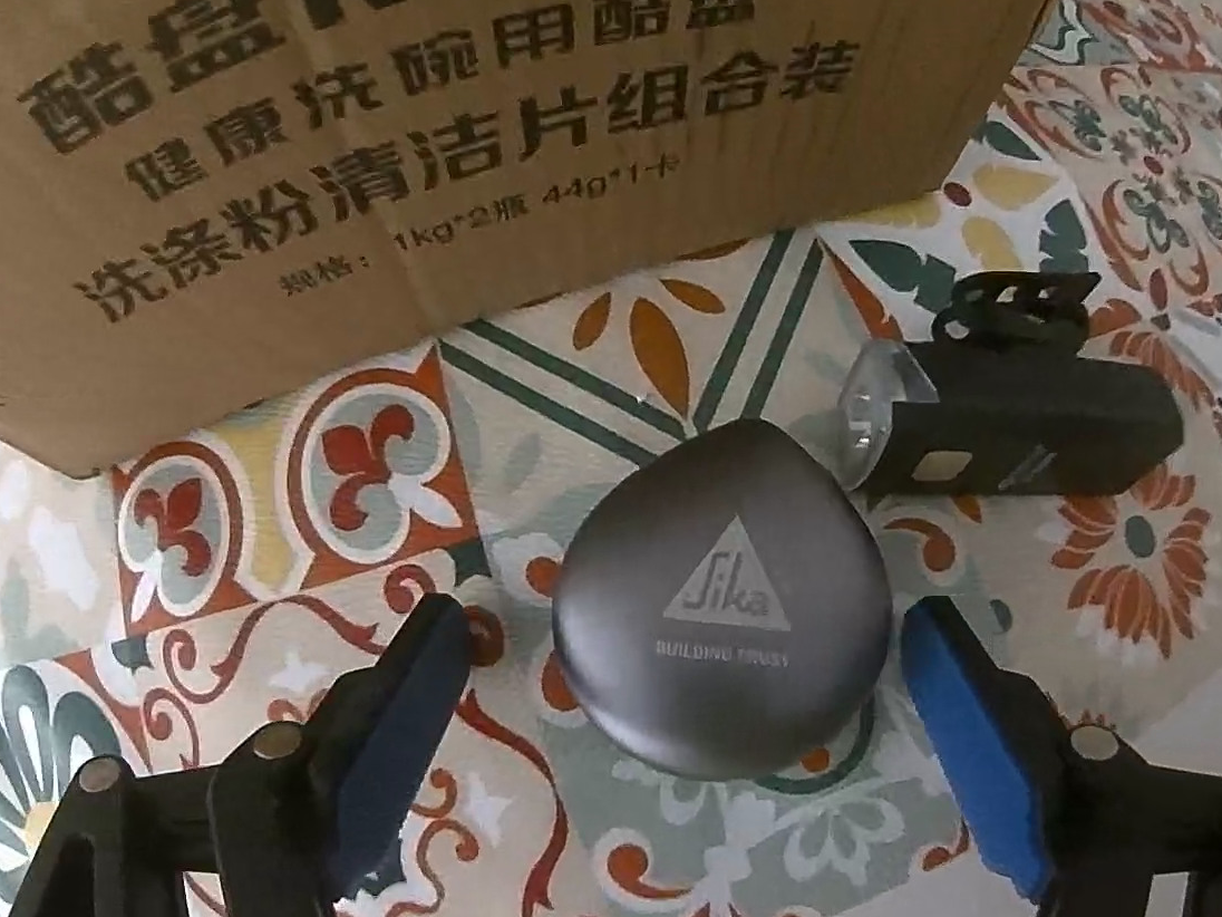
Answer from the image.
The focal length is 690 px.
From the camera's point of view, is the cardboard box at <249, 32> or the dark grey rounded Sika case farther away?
The dark grey rounded Sika case.
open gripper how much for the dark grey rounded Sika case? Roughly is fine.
0.05m.
